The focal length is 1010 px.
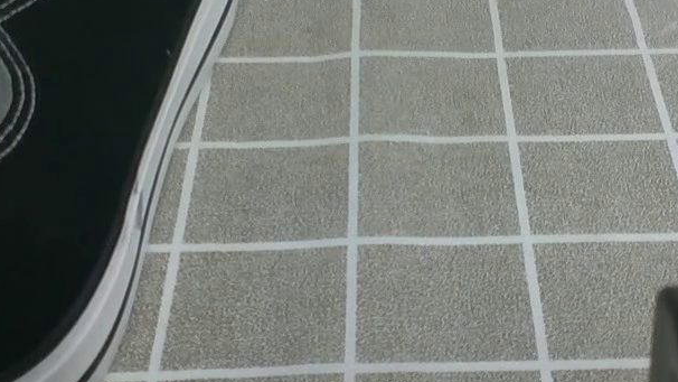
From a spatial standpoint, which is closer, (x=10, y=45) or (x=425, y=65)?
(x=10, y=45)

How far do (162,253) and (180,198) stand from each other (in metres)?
0.022

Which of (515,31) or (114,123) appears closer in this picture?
(114,123)

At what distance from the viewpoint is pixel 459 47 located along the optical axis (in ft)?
1.155

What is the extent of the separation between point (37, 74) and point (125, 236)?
1.90 inches

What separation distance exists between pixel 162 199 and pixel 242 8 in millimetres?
98

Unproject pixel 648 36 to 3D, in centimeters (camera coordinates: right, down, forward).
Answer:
(10.9, -5.4, 34.9)

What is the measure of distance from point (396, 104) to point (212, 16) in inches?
2.69

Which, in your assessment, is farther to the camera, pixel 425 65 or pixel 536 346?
pixel 425 65

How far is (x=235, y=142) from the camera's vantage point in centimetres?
32.8

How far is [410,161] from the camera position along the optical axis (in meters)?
0.315

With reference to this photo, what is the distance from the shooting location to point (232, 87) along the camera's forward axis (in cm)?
34.7

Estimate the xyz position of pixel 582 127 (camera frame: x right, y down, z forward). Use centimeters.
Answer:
(7.8, -2.0, 32.0)

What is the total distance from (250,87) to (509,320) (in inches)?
5.04

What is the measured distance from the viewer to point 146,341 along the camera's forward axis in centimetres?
27.7

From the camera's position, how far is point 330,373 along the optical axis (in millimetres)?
264

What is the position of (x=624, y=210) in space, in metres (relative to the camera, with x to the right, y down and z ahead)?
(0.084, 0.006, 0.294)

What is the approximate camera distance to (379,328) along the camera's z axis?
10.71 inches

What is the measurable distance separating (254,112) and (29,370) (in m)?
0.126

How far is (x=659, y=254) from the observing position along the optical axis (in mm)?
281

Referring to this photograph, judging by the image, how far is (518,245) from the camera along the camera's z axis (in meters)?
0.288
